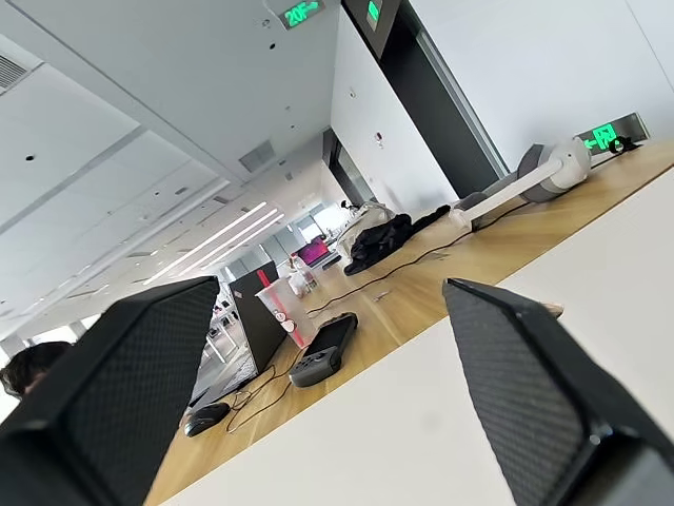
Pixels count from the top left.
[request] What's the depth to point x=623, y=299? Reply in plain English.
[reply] It's about 11.3 in away.
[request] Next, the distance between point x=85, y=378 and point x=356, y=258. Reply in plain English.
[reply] Around 55.2 in.
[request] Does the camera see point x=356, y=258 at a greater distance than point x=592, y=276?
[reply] Yes
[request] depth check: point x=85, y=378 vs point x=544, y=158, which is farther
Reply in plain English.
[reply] Point x=544, y=158 is further away.
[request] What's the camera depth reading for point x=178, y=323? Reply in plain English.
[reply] Around 3.0 in.
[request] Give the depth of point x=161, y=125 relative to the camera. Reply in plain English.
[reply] Roughly 98.2 in.
